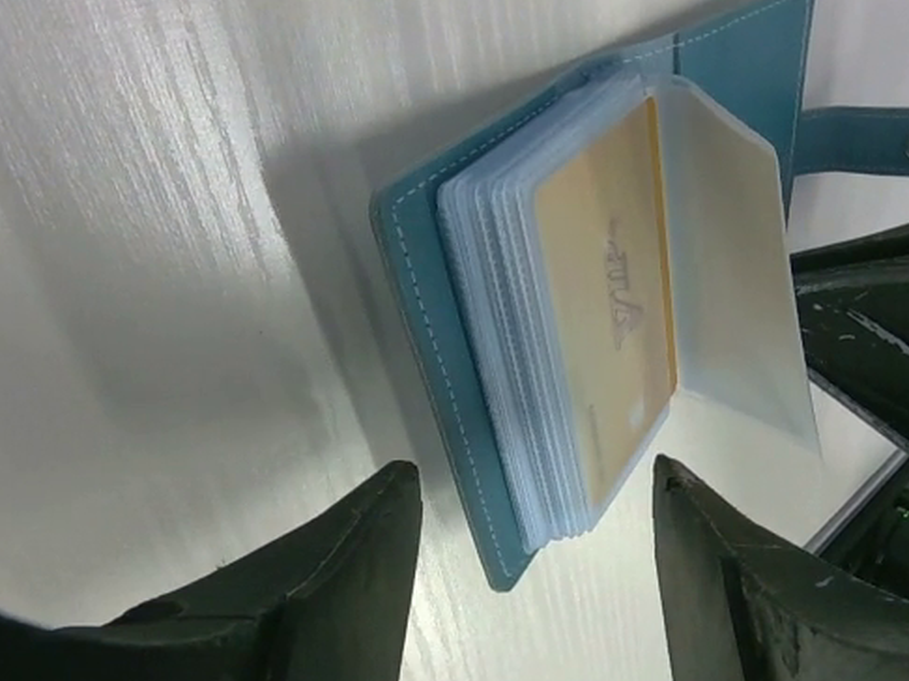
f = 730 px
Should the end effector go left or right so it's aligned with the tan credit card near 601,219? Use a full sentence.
To grasp the tan credit card near 601,219, the jaws have to slide right.

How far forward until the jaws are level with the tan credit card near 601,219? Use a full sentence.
Along the tool axis, the tan credit card near 601,219 sits beyond the tool tip by 4.7 cm.

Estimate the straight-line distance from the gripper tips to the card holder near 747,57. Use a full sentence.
The straight-line distance between the gripper tips and the card holder near 747,57 is 12.6 cm.

